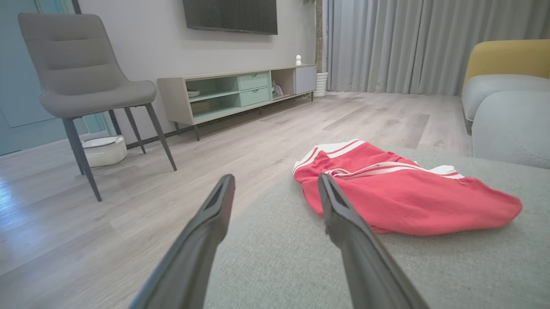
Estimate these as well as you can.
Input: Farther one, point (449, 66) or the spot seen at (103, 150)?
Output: point (449, 66)
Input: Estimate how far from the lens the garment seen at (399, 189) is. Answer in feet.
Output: 0.8 feet
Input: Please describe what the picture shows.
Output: The picture shows two dark gripper fingers in front of a red garment with white stripes lying on a grey surface, with a grey chair, a low cabinet, a television and grey curtains in the background.
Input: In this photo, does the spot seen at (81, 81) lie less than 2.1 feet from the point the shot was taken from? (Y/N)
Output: N
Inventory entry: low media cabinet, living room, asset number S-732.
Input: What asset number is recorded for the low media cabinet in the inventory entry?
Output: The recorded asset number is S-732.
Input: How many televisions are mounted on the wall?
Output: There is one television mounted on the wall.
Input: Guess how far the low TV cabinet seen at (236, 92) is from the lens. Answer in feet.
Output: 6.5 feet
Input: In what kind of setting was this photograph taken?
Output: The photograph was taken in a living room with a light wood-look floor.
